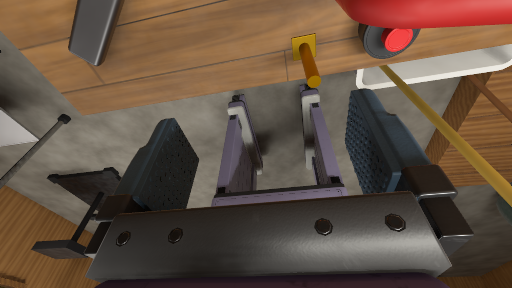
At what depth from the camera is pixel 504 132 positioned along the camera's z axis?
58.77 inches

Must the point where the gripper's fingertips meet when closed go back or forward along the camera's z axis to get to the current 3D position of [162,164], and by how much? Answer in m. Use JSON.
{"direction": "back", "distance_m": 0.022}

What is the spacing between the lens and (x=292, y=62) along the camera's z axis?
0.559m

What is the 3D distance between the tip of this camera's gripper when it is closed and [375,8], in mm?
152

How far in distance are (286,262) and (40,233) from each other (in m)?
3.965

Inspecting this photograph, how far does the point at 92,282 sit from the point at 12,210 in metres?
1.596

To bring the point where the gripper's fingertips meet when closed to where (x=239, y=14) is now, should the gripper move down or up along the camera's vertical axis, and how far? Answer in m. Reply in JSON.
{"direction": "up", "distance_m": 0.276}

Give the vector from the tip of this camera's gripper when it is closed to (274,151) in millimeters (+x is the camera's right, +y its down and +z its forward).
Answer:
(160, 75, 1827)

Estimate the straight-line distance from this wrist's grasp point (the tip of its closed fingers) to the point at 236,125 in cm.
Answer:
122.2

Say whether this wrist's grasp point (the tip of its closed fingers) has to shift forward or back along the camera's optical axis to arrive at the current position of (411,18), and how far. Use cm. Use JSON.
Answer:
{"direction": "forward", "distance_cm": 4.2}

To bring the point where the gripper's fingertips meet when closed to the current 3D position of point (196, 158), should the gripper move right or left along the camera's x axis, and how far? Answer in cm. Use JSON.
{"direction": "left", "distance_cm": 4.4}

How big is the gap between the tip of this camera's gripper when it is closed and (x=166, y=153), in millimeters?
55

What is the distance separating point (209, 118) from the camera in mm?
1706

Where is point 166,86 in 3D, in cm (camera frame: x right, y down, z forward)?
(-25.1, -16.1, 61.8)

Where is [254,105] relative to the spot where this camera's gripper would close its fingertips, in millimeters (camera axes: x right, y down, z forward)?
(-15, -272, 1476)

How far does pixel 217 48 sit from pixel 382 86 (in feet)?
2.822

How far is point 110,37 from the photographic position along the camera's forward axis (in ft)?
1.649

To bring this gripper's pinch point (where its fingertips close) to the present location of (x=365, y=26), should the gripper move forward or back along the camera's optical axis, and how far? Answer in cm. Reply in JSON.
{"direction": "forward", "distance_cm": 32.6}

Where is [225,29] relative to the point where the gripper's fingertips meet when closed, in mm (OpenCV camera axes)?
(-74, -255, 376)

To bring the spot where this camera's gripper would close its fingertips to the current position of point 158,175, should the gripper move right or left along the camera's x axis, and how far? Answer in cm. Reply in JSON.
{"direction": "left", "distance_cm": 5.0}
